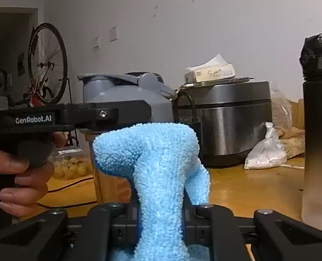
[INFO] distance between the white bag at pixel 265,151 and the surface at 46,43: 2295 mm
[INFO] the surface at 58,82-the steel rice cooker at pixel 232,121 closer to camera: the steel rice cooker at pixel 232,121
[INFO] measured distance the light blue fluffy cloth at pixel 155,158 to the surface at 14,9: 3070 mm
